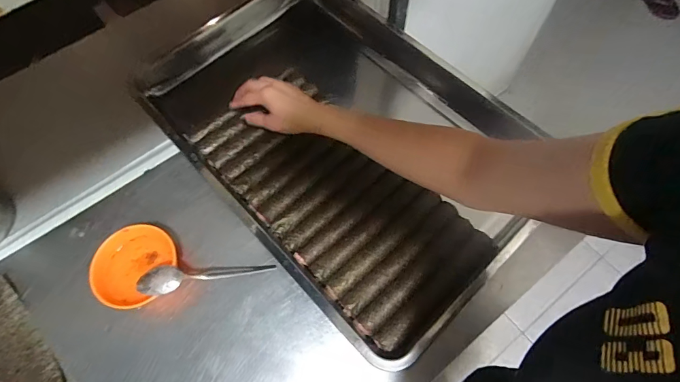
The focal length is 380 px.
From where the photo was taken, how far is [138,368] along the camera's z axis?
0.485m

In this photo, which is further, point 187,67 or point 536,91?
point 536,91

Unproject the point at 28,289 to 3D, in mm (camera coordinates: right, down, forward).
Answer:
(-426, 135, 527)

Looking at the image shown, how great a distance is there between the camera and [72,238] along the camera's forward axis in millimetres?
555

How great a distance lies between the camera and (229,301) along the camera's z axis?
0.520 meters

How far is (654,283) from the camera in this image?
272 mm

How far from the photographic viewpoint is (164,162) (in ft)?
1.946

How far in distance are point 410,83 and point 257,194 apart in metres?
0.314

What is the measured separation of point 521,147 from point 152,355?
0.494 m

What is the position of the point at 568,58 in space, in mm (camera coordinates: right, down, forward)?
(1003, -583, 1688)

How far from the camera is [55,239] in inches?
21.72

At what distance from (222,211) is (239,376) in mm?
232

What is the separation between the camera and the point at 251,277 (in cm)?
52.8

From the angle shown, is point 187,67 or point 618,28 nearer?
point 187,67

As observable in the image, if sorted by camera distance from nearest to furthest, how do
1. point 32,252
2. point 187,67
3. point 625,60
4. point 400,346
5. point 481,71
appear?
point 400,346 → point 32,252 → point 187,67 → point 481,71 → point 625,60

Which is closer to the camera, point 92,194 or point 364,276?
point 364,276

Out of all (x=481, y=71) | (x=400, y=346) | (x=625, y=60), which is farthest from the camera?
(x=625, y=60)

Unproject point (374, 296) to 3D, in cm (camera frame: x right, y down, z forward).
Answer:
(4.4, 13.4, 48.8)

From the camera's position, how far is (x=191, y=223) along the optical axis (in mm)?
577

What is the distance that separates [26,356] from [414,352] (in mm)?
489

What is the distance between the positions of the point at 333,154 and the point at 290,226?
12.6 centimetres

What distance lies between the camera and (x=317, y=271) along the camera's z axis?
503 mm

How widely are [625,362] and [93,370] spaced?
559 millimetres
